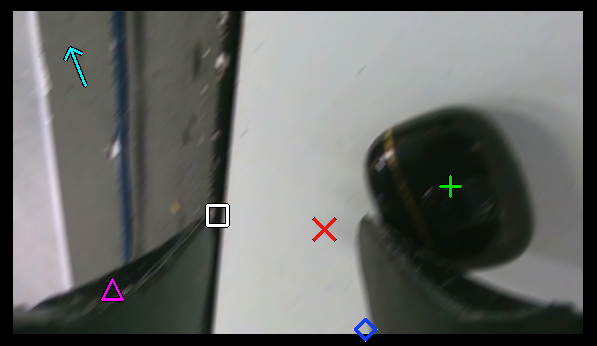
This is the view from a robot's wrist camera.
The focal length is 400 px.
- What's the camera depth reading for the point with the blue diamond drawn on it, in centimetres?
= 18.1
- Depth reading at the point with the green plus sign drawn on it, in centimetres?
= 12.0
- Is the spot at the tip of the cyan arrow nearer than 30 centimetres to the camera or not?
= yes
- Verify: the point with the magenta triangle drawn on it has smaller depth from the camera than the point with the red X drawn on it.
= yes
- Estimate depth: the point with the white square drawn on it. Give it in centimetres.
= 19.9
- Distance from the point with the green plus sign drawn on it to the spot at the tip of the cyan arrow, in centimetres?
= 19.2
